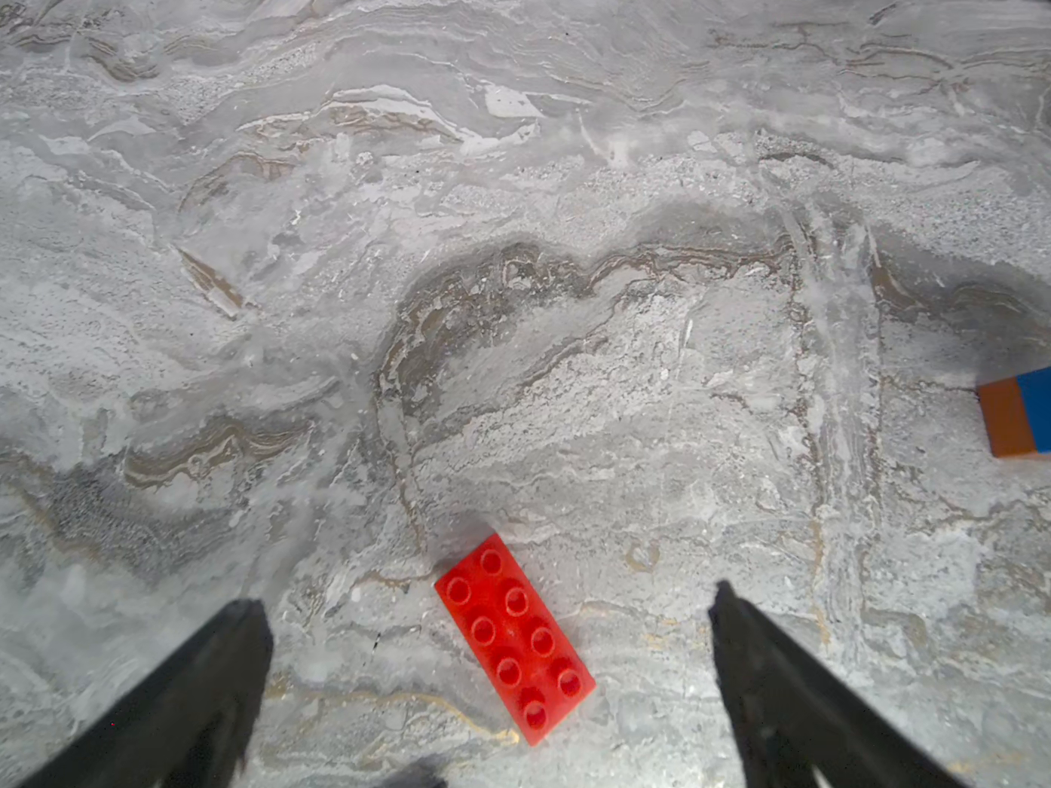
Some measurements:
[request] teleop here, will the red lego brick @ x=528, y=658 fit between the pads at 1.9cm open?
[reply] No.
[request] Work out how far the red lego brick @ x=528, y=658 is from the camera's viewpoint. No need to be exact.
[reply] About 0.19m.
